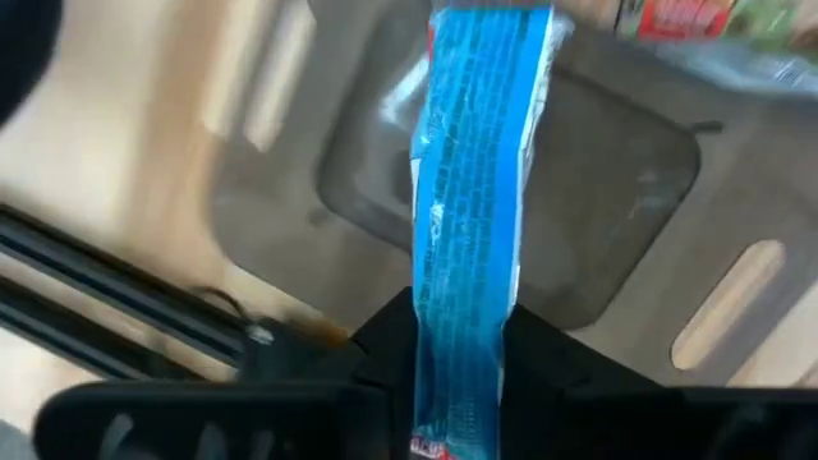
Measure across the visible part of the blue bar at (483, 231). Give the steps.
Real size ≈ 2.2 cm
Opposite edges: (413, 222), (521, 236)
Size in pixels = √((521 − 413)² + (236 − 222)²) = 109 px
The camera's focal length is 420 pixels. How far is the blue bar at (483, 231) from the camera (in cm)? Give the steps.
Depth = focal length × real size ÷ size in pixels = 420 × 2.2 ÷ 109 = 8.5 cm
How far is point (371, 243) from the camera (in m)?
0.235
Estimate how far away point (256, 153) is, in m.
0.234
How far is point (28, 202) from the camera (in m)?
0.267
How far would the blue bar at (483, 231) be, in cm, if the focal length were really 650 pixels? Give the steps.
Depth = focal length × real size ÷ size in pixels = 650 × 2.2 ÷ 109 = 13.1 cm
